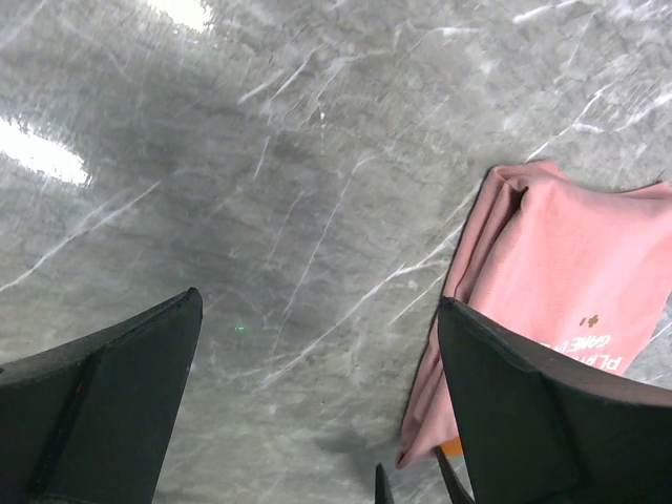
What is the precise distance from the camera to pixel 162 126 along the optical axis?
0.170 metres

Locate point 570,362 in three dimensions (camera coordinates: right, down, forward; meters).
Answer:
(0.051, 0.023, 0.088)

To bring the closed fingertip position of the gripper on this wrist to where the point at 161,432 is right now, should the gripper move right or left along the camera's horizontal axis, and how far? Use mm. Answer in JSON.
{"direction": "left", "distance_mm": 44}

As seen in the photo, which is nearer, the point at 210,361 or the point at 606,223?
the point at 210,361

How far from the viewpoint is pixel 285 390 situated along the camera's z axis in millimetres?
256

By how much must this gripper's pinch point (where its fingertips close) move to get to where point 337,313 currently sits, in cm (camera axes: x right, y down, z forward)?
(0.8, 1.7, 9.7)

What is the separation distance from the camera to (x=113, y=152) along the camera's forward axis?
167mm

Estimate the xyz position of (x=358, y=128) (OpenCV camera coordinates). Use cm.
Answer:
(1.2, -6.3, 20.4)

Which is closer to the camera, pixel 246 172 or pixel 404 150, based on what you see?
pixel 246 172

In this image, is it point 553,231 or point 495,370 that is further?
point 553,231

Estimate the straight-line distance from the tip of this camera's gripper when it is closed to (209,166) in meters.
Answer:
0.084

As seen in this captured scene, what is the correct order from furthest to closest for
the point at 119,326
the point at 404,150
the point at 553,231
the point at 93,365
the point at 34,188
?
the point at 553,231 → the point at 404,150 → the point at 34,188 → the point at 119,326 → the point at 93,365

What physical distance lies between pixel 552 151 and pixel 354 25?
15.5cm

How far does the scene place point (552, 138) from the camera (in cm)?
25.5

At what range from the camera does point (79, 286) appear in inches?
7.24

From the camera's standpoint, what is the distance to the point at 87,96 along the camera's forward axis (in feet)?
0.513

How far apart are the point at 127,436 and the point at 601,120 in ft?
1.012

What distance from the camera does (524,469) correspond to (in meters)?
0.081

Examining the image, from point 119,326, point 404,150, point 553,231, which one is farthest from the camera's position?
point 553,231

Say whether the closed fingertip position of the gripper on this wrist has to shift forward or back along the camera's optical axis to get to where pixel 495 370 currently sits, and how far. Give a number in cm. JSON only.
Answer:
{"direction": "back", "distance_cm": 5.3}

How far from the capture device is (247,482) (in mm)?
277

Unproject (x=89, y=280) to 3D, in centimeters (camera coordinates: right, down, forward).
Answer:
(-11.1, 1.2, 18.5)

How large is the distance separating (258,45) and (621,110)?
241 millimetres

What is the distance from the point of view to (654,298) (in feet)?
1.100

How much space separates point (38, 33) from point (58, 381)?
0.442 ft

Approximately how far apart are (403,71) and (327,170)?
0.061 meters

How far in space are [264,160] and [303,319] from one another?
9.6 centimetres
